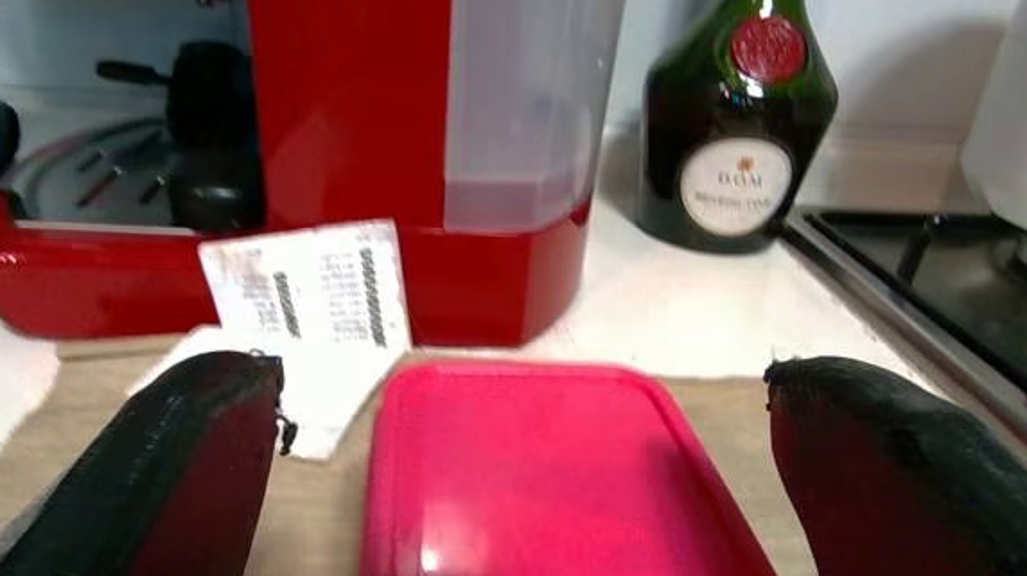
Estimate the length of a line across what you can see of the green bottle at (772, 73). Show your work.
True size ≈ 7.9 cm
Edge pixels: (689, 34), (838, 105)
Size in pixels = √((838 − 689)² + (105 − 34)²) = 165 px
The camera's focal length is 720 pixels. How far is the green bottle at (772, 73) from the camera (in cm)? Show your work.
Depth = focal length × true size / size in pixels = 720 × 7.9 / 165 = 34.5 cm
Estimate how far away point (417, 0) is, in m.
0.211
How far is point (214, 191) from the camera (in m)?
0.256
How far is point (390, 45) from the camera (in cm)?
21.7
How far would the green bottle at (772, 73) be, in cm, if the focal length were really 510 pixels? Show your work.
Depth = focal length × true size / size in pixels = 510 × 7.9 / 165 = 24.4 cm
